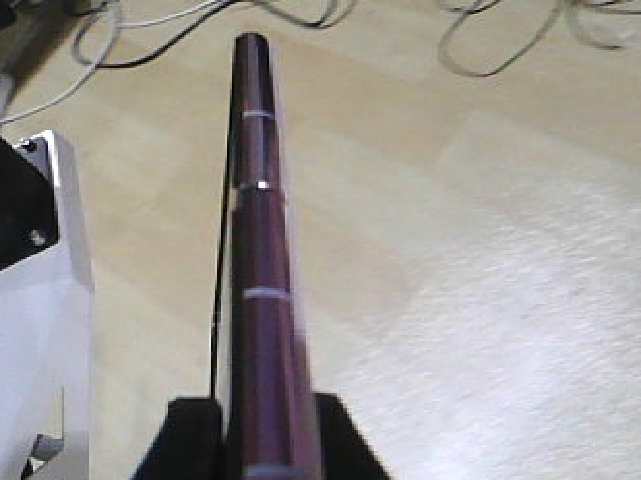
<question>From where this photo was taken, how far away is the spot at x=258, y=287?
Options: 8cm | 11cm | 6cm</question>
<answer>11cm</answer>
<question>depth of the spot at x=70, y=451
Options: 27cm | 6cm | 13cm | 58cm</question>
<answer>58cm</answer>
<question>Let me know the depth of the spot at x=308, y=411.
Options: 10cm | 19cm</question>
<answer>10cm</answer>
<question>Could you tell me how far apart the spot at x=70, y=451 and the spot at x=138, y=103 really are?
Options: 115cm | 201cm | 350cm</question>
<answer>115cm</answer>
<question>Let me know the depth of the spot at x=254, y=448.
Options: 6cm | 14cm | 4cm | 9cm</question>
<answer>9cm</answer>
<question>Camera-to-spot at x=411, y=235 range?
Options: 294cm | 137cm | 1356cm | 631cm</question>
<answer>137cm</answer>
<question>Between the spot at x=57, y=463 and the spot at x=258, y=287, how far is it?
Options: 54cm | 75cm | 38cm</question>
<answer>54cm</answer>
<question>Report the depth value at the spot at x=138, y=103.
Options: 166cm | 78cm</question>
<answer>166cm</answer>
